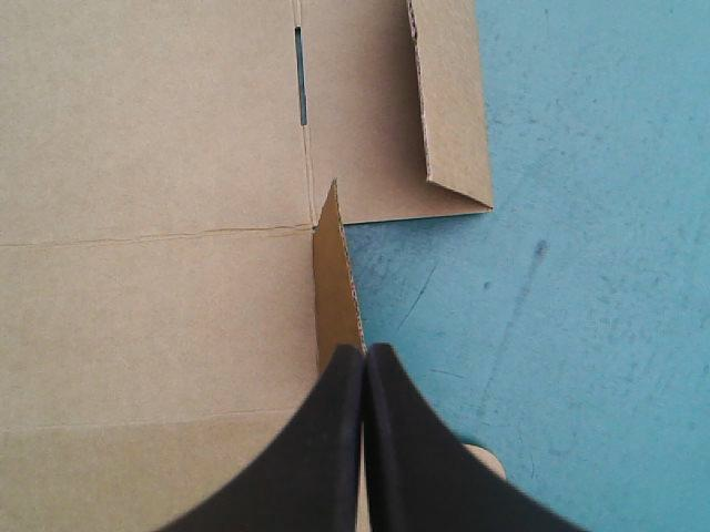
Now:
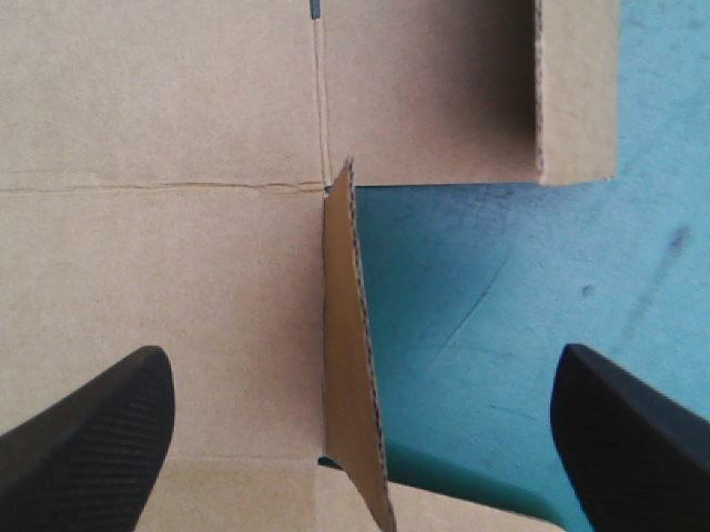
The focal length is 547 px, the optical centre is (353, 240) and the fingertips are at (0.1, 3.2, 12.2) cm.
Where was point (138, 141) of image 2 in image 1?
[187, 204]
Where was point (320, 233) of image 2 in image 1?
[310, 256]
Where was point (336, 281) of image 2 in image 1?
[325, 269]
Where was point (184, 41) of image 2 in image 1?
[220, 141]
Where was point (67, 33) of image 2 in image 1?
[141, 138]
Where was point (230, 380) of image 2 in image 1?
[251, 358]
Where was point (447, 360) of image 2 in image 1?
[400, 340]
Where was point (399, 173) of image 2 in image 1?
[361, 214]
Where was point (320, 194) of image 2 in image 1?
[309, 231]
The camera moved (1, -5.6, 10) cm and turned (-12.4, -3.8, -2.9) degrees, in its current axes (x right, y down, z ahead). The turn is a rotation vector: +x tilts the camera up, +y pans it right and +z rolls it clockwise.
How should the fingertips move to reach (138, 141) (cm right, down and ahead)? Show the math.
In image 1: (187, 204)
Lens distortion: small
With the camera's turn undone = (187, 204) rotated by (12.4, 3.8, 2.9) degrees = (225, 75)
Parallax in x = 225 − 138 = 87 px
Pixels from centre = 225 − 353 = -128 px
Depth = (focal length × move right − pixels from centre × move ahead) ÷ parallax = (547 × 1 − (-128) × 10) ÷ 87 = (547 − (-1280)) ÷ 87 = 1827 ÷ 87 = 21.0 cm
Right of the camera = (x − centre x) × depth ÷ focal length = (138 − 353) × 21.0 ÷ 547 = -8.3 cm
Down from the camera = (y − centre y) × depth ÷ focal length = (141 − 240) × 21.0 ÷ 547 = -3.8 cm
Offset = (right, down, depth) − fingertips = (-8.3, -3.8, 21.0) − (0.1, 3.2, 12.2) = (-8.4, -7.0, 8.8) cm
Would closing now pinch that exact spot? no
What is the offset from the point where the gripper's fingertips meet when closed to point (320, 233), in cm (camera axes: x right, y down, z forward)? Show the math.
In image 1: (310, 256)
Lens distortion: small
With the camera's turn undone = (310, 256) rotated by (12.4, 3.8, 2.9) degrees = (348, 135)
Parallax in y = 135 − 233 = -98 px
Pixels from centre = 135 − 240 = -105 px
Depth = (focal length × move down − pixels from centre × move ahead) ÷ parallax = (547 × (-5.6) − (-105) × 10) ÷ (-98) = (-3063.2 − (-1050)) ÷ (-98) = -2013.2 ÷ (-98) = 20.5 cm
Right of the camera = (x − centre x) × depth ÷ focal length = (320 − 353) × 20.5 ÷ 547 = -1.2 cm
Down from the camera = (y − centre y) × depth ÷ focal length = (233 − 240) × 20.5 ÷ 547 = -0.3 cm
Offset = (right, down, depth) − fingertips = (-1.2, -0.3, 20.5) − (0.1, 3.2, 12.2) = (-1.3, -3.5, 8.3) cm
Would closing now pinch that exact spot? no
